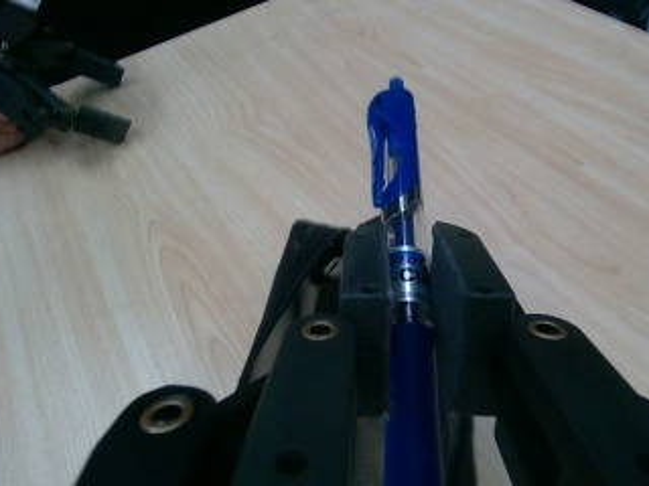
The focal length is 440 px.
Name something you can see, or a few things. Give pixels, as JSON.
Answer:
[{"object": "blue pen", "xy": [396, 191]}]

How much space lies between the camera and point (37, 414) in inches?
10.39

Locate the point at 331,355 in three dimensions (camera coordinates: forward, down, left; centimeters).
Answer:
(6.5, 1.6, -0.1)

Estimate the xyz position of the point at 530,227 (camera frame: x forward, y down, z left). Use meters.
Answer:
(0.284, -0.010, -0.138)

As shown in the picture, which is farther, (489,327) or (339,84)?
(339,84)

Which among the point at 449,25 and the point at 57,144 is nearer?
the point at 57,144

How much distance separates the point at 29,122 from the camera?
1.171 ft

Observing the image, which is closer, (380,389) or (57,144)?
(380,389)

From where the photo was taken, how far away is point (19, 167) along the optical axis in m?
0.408

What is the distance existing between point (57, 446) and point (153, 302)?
9.1 cm

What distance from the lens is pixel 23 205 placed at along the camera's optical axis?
0.376 metres

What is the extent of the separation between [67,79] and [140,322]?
294 millimetres

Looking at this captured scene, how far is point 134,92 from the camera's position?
45.5 centimetres

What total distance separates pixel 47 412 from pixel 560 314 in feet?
0.981

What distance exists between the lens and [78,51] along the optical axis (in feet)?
1.428

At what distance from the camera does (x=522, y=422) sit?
0.062 meters

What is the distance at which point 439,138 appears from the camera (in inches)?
13.74

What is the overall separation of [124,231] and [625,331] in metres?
0.339
